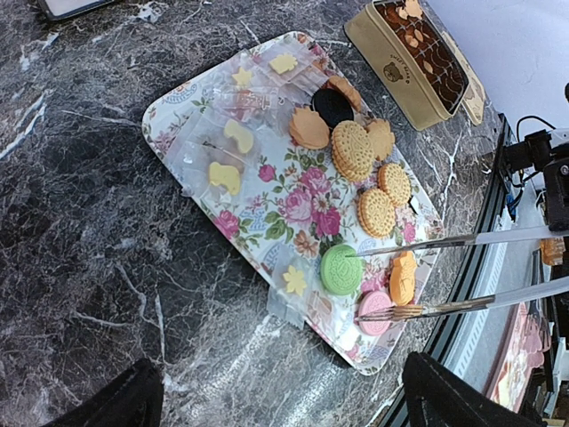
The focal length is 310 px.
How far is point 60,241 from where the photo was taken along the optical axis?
0.162 metres

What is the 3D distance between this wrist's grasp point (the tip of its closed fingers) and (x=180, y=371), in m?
0.127

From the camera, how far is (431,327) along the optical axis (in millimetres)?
322

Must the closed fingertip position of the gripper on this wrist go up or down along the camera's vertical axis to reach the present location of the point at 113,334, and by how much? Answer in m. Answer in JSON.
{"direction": "down", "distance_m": 0.023}

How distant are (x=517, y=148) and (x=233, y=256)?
0.677 meters

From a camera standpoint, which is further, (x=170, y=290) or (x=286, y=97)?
(x=286, y=97)

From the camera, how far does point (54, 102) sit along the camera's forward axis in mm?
170

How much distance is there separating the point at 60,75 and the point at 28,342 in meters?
0.190

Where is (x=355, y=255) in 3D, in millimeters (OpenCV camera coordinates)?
(70, 37, 266)

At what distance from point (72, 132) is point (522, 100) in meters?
0.968

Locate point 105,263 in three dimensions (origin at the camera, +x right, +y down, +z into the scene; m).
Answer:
(-0.111, 0.032, 0.175)

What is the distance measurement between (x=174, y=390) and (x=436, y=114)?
0.400 meters

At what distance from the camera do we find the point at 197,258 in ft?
0.679

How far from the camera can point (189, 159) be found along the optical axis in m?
0.198

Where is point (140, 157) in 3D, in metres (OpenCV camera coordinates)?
(-0.096, -0.041, 0.199)

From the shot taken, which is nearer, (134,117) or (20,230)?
(20,230)

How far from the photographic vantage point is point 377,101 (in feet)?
1.133

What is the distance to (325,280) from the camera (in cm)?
24.4

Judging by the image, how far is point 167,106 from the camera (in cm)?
20.3

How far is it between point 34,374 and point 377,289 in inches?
11.59

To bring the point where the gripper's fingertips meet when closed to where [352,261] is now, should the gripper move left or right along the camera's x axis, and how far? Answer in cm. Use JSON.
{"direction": "right", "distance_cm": 6.5}

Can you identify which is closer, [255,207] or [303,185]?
[255,207]

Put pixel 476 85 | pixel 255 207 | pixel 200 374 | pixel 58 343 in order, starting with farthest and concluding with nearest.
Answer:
1. pixel 476 85
2. pixel 255 207
3. pixel 200 374
4. pixel 58 343

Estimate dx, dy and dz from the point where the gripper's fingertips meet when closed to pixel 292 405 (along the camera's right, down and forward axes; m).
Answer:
(0.010, 0.103, 0.126)

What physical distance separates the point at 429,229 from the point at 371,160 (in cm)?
13.9

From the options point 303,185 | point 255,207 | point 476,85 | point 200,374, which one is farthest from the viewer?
point 476,85

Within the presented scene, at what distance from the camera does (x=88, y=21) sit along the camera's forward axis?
18.8 centimetres
